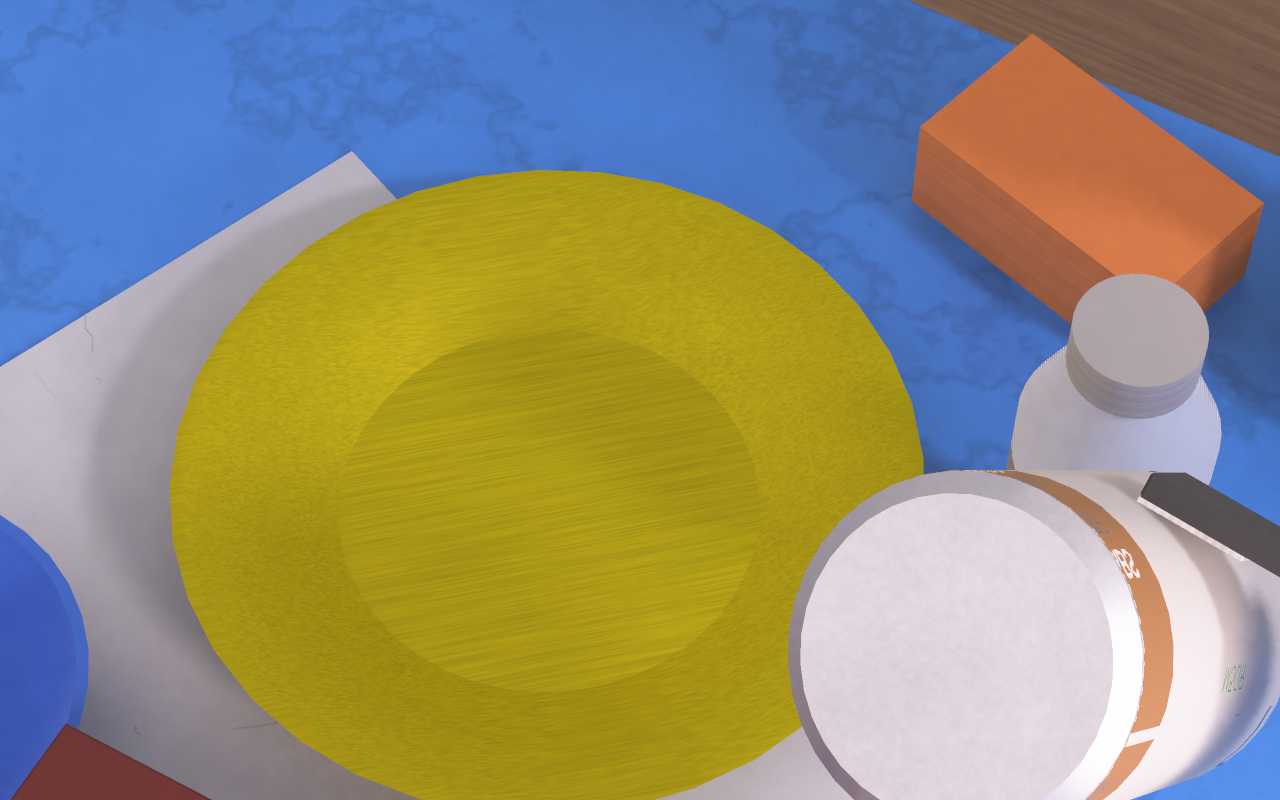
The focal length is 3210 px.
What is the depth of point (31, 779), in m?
0.728
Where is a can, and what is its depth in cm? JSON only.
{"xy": [1027, 642], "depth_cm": 55.9}
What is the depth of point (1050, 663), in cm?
55.7
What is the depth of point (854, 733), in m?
0.572
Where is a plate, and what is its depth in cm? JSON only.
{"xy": [531, 485], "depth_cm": 82.6}
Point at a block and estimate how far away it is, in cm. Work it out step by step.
Position in the image: (1077, 186)
Endpoints: (948, 103), (1216, 299)
Size in the image = sqrt((1216 - 948)^2 + (299 - 103)^2) = 332 px
True size ≈ 8.8 cm
Depth = focal length * true size / size in the image = 3210 * 8.8 / 332 = 85.1 cm
